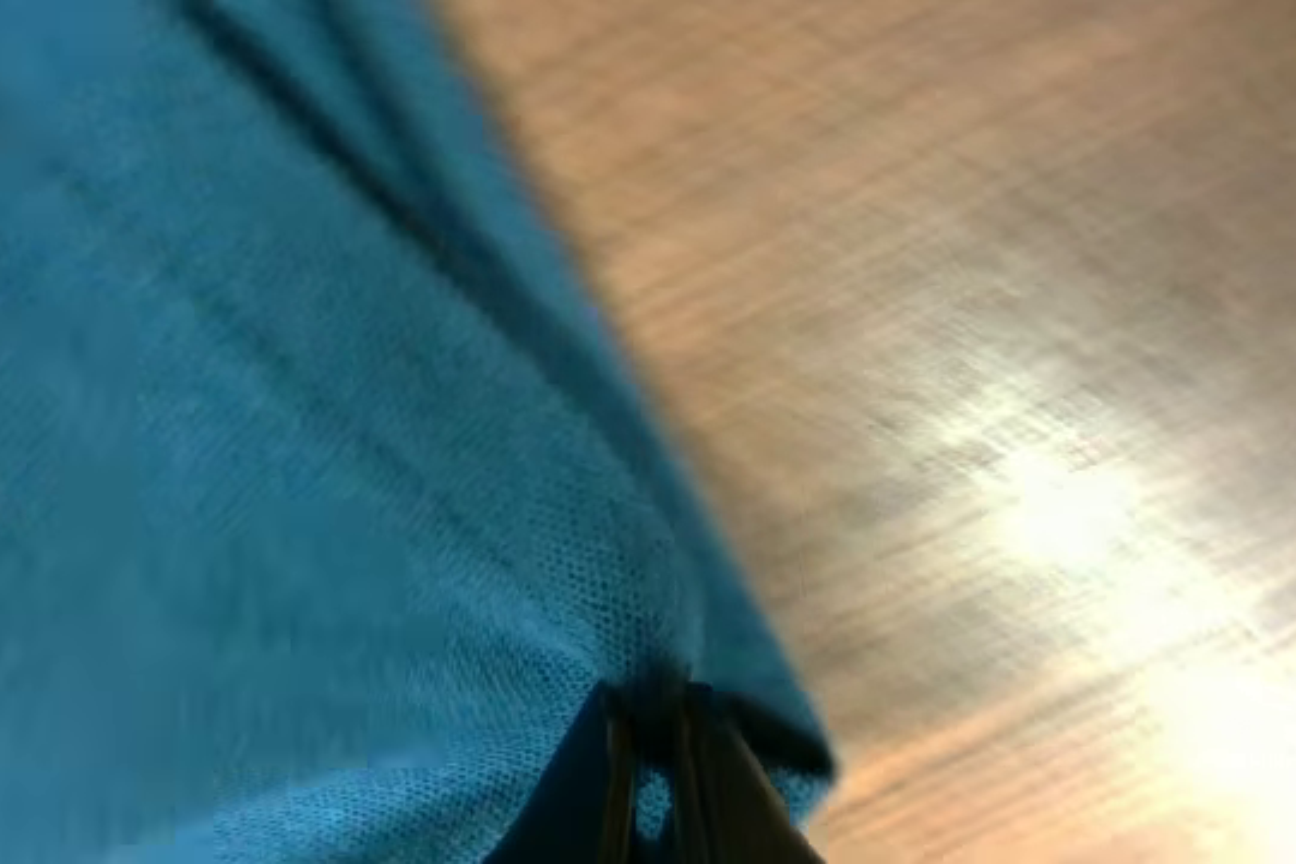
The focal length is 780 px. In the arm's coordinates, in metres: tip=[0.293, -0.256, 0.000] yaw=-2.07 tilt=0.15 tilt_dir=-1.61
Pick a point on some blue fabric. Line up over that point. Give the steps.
Blue fabric: at (308, 531)
Going straight down, the gripper lands at: (656, 665)
Offset right in the picture ≈ -0.040 m
Offset up in the picture ≈ 0.024 m
Picture right, in the arm's axes = (cos(yaw), sin(yaw)) = (cos(-2.07), sin(-2.07)) = (-0.479, -0.878)
Picture up, in the arm's axes = (-sin(yaw), cos(yaw)) = (0.878, -0.479)
Move = offset right × picture right + offset up × picture up = -0.040 × (-0.479, -0.878) + 0.024 × (0.878, -0.479) = (0.040, 0.024) m
New position = tip + move = (0.293, -0.256) + (0.040, 0.024) = (0.333, -0.232) m
Length of the move = √(0.040² + 0.024²) = 0.047 m
Lined up before the move (within 0.02 m)? 0.047 ≥ 0.02, so no
